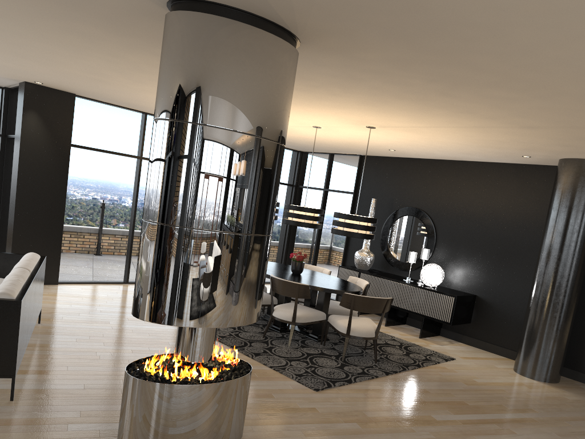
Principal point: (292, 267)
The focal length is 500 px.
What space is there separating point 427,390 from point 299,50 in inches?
142

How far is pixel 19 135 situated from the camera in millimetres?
6727

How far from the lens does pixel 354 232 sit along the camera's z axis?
5.91 meters

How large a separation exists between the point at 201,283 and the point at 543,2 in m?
2.21

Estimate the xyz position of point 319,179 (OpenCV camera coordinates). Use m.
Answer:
(0.52, -1.73, 9.87)

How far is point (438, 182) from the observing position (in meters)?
8.04

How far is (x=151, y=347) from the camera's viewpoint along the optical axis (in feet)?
10.7

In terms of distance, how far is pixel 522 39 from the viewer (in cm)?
263

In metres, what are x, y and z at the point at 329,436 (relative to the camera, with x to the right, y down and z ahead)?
(0.29, 1.30, 3.87)

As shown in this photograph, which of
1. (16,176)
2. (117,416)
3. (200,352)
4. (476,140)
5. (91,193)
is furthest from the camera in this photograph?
(91,193)

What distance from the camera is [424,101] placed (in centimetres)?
432

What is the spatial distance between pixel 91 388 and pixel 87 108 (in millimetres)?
4796

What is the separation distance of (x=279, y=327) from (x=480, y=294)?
10.3 feet

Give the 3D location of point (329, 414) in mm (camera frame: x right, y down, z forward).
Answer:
(314, 1245, 4296)

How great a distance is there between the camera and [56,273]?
7361 millimetres

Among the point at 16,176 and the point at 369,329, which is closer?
the point at 369,329

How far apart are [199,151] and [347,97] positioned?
2.22 metres

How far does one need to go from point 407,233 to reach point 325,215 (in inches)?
74.5

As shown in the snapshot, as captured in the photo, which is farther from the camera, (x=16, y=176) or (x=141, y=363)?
(x=16, y=176)

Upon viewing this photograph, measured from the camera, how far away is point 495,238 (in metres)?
7.36

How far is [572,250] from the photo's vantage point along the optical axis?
238 inches

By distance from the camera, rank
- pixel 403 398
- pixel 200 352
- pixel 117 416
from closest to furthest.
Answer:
pixel 200 352 < pixel 117 416 < pixel 403 398

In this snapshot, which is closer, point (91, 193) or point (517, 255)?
point (517, 255)
